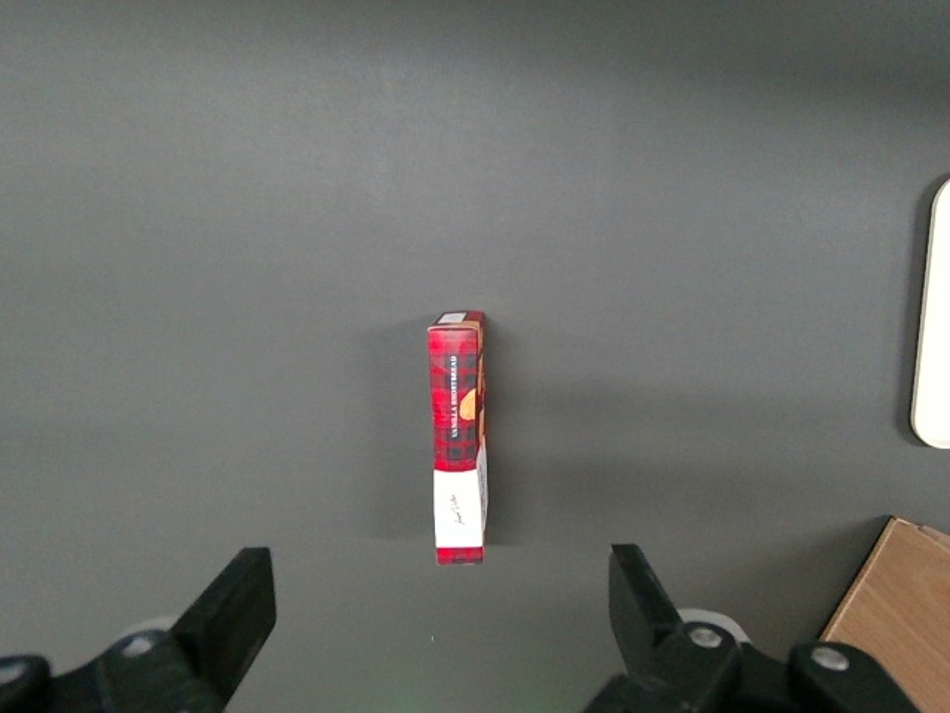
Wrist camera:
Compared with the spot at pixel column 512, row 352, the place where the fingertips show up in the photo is lower.
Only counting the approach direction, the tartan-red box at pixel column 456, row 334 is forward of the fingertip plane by 11.5 inches.
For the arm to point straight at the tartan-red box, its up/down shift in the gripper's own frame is 1.1 inches up.
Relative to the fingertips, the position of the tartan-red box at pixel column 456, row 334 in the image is higher.
